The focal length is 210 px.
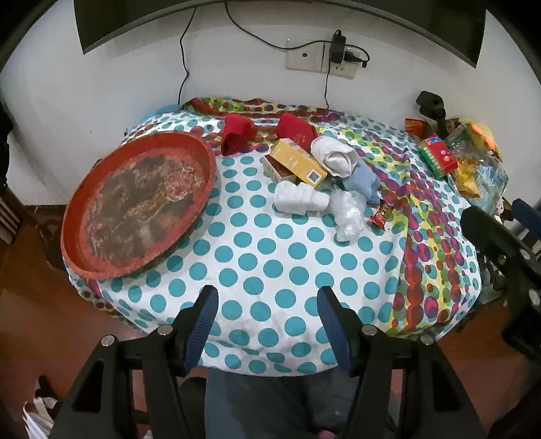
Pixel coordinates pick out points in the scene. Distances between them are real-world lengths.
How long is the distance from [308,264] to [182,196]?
224 millimetres

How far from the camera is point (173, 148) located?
0.381 meters

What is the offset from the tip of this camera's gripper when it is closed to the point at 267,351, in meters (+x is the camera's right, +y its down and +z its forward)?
(0.002, 0.102, 0.082)

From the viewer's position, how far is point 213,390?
247 mm

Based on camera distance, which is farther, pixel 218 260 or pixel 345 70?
pixel 345 70

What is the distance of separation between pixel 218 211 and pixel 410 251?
302mm

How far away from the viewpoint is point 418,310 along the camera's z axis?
21.6 cm

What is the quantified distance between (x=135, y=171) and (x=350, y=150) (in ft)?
1.327

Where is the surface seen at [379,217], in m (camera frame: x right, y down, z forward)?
(0.166, -0.023, 0.273)

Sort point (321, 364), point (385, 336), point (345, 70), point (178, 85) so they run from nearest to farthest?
1. point (385, 336)
2. point (321, 364)
3. point (345, 70)
4. point (178, 85)

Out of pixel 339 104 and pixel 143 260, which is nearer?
pixel 143 260

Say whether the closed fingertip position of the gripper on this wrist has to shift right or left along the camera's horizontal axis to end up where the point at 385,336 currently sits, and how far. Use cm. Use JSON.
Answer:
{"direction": "right", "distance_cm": 4.9}

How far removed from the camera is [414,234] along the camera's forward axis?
10.99 inches

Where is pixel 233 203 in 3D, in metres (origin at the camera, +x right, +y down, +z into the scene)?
(-0.049, -0.044, 0.307)

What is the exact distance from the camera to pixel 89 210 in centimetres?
30.3

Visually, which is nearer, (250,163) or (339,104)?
(250,163)

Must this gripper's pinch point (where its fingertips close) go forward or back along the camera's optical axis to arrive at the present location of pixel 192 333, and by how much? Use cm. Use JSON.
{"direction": "back", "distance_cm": 5.6}

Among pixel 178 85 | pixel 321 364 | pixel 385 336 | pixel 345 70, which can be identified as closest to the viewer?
pixel 385 336

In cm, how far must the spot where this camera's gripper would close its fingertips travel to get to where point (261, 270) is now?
12.3

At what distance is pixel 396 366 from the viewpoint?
6.0 cm

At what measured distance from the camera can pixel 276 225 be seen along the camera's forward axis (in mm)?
288

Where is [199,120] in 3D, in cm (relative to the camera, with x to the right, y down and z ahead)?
(-15.4, -25.9, 40.9)

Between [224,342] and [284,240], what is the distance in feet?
0.502

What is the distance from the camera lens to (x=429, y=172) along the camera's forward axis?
0.366 m

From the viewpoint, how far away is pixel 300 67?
1.214 ft

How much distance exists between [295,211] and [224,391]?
0.293m

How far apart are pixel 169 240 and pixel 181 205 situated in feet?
0.303
